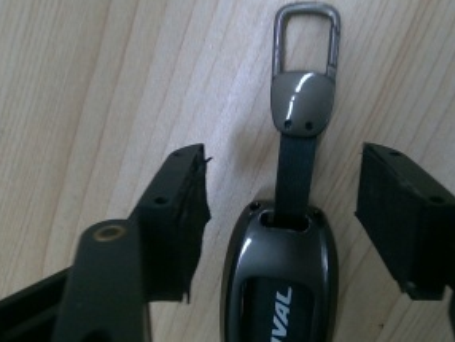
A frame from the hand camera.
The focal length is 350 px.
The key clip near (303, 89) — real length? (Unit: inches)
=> Looks like 1.7 in.
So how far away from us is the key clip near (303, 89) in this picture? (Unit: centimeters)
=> Roughly 11.1 cm.
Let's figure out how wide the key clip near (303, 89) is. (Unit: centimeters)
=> roughly 2.1 cm
